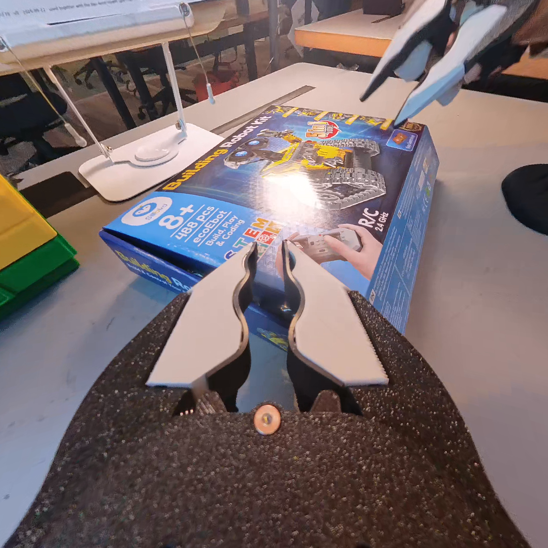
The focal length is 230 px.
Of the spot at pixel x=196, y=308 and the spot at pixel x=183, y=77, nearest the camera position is the spot at pixel x=196, y=308.
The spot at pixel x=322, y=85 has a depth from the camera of 56 centimeters.
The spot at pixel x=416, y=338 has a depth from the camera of 19 centimeters.
